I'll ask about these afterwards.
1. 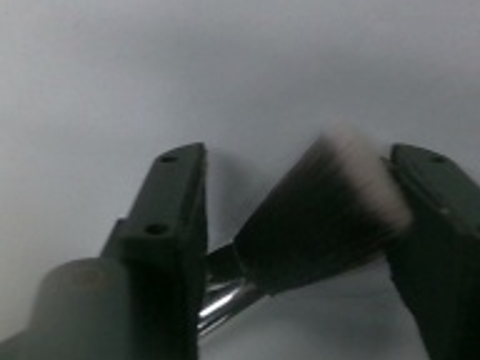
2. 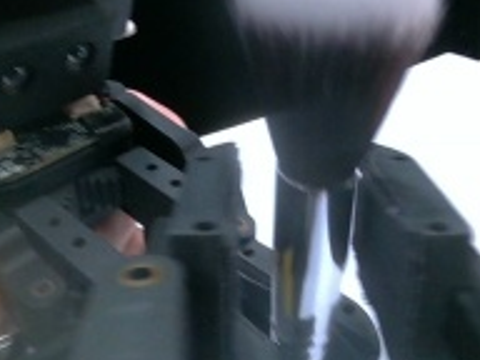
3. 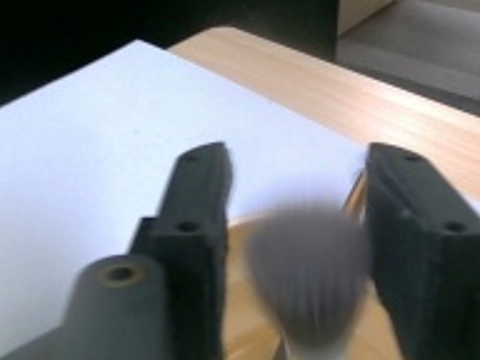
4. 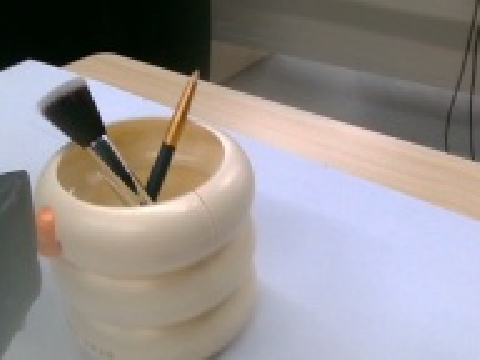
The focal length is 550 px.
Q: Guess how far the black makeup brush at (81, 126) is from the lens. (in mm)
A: 256mm
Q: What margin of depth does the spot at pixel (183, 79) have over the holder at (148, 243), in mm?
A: 395mm
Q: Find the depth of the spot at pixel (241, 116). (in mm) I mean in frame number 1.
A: 108mm
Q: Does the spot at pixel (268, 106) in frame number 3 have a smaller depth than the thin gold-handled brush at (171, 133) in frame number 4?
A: nope
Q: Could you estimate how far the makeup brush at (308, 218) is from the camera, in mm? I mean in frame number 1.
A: 85mm
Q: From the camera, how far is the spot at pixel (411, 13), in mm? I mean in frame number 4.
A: 1415mm
